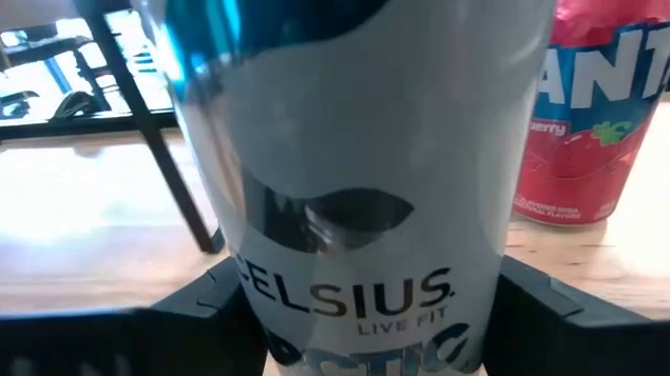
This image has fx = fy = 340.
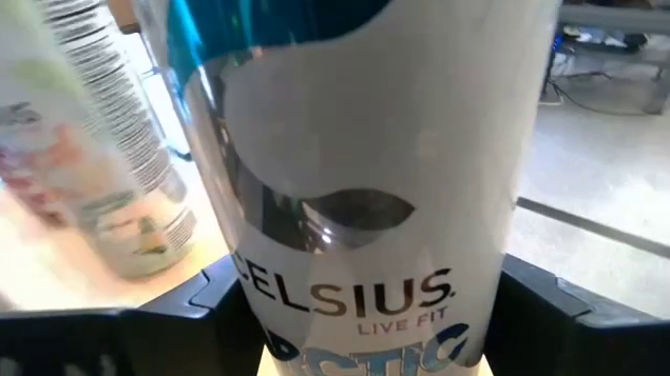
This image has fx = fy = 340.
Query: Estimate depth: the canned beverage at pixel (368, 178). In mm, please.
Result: 46
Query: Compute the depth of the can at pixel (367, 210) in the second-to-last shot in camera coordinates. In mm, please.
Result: 47
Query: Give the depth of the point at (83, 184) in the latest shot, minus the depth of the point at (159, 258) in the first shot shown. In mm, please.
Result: -76
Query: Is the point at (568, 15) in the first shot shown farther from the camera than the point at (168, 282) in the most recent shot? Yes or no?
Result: no
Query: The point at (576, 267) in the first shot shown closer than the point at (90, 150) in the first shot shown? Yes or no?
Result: yes
